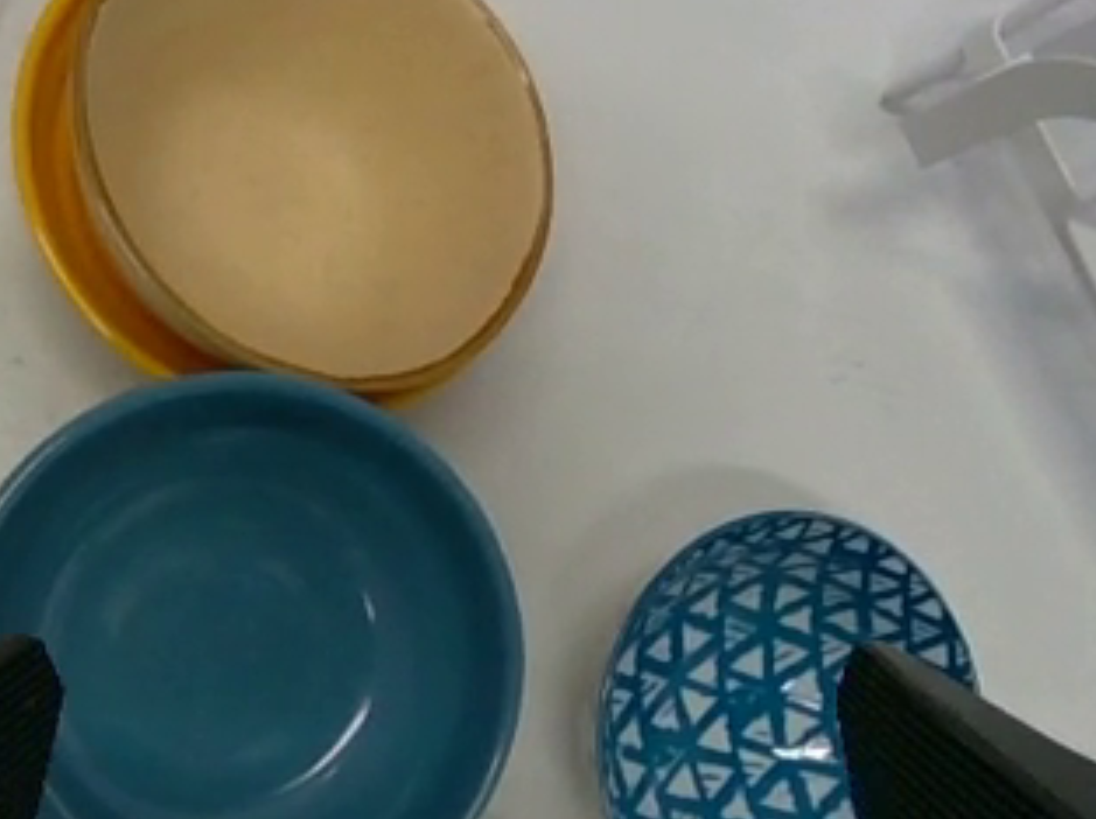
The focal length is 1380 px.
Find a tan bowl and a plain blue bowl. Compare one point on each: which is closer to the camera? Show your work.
Tan bowl: pixel (316, 176), depth ≈ 35.3 cm
Plain blue bowl: pixel (264, 589), depth ≈ 31.1 cm
Depths: 31.1 < 35.3
Closer: plain blue bowl
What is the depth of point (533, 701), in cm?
38.4
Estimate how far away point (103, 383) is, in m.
0.347
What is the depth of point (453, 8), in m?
0.322
